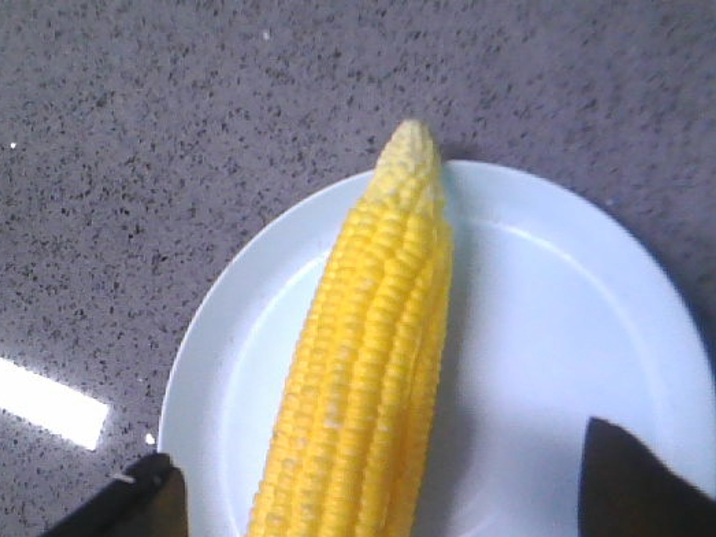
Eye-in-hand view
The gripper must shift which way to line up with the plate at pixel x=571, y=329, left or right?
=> Right, judging by the image.
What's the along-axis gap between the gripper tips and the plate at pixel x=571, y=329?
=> Approximately 102 mm.
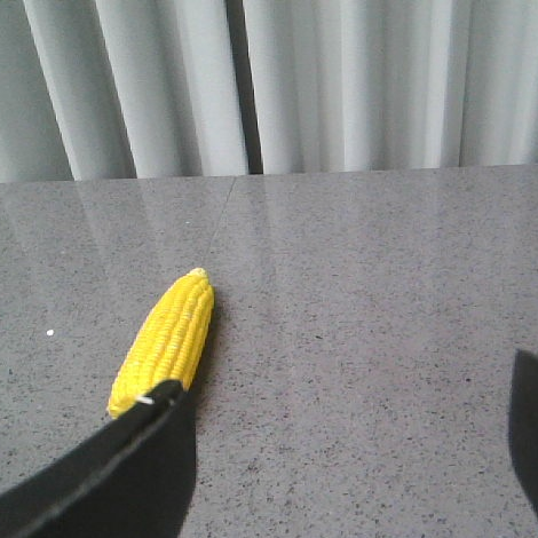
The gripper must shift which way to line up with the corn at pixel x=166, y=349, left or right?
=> Left, judging by the image.
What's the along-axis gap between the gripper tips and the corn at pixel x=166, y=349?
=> Approximately 245 mm.
